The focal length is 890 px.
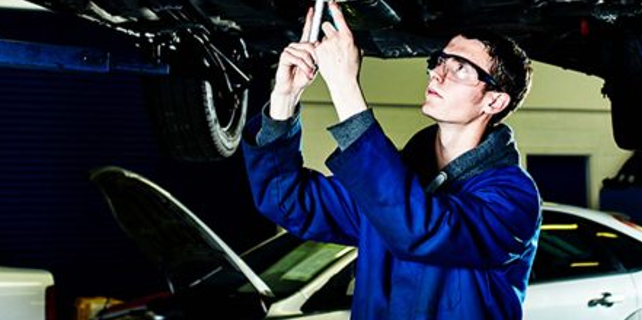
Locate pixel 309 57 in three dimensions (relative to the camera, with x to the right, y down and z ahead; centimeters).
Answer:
(-2, -19, 168)

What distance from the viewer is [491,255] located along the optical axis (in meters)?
1.72

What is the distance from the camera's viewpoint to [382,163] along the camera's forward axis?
157 centimetres

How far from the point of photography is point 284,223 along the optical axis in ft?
6.40

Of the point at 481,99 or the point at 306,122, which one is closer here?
the point at 481,99

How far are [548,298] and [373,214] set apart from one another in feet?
9.81

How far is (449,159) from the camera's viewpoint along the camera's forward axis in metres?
1.94

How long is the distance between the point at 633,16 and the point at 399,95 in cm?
582

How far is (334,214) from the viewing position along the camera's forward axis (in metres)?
2.00

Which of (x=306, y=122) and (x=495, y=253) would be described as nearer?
(x=495, y=253)

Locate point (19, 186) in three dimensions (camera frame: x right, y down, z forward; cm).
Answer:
(-255, 23, 770)

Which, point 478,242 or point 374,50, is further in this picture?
point 374,50

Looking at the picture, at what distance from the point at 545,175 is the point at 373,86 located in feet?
7.26

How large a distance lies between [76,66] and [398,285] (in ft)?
3.89

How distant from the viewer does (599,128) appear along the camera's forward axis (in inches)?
367

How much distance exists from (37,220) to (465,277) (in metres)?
6.51

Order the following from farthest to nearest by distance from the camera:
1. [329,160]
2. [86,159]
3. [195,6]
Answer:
[86,159]
[195,6]
[329,160]

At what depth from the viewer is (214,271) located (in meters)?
4.16

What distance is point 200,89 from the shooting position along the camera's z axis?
10.5 ft

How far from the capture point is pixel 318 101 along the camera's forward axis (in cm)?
817

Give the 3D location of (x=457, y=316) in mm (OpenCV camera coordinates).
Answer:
(273, 312, 1771)

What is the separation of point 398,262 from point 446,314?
0.15m

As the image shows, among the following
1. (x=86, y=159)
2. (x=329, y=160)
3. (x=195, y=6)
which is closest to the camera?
(x=329, y=160)
